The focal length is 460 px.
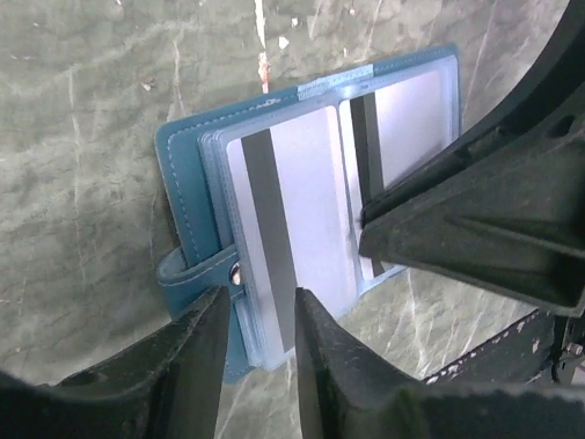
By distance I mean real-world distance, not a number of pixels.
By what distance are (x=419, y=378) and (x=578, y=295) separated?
14.0 cm

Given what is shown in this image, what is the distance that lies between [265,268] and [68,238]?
0.215 feet

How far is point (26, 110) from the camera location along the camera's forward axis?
0.124 m

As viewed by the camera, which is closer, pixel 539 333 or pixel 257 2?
pixel 257 2

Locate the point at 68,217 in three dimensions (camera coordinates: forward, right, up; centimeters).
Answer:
(13.7, -6.8, 0.1)

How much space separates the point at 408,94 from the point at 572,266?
0.094 metres

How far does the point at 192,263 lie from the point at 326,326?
6.4 cm

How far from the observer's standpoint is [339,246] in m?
0.188

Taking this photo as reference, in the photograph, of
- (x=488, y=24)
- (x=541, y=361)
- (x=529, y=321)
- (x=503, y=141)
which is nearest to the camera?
(x=503, y=141)

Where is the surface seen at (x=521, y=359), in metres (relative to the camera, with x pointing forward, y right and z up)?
(0.356, 0.181, -0.111)

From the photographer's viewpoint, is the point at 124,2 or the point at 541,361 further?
the point at 541,361

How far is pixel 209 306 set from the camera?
0.124 m

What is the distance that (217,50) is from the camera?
154 millimetres

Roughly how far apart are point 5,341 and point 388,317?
0.178m

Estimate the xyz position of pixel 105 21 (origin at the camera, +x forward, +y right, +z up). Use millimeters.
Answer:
(132, -54, 57)

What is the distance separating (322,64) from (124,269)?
0.352ft

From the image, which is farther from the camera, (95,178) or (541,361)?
(541,361)

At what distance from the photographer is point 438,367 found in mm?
287

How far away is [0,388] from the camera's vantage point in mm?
34

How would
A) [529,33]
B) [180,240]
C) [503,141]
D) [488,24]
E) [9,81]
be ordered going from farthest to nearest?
[529,33], [488,24], [503,141], [180,240], [9,81]

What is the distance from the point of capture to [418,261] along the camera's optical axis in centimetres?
18.0

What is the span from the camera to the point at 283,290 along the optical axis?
0.557 feet

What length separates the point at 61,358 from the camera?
0.144 meters
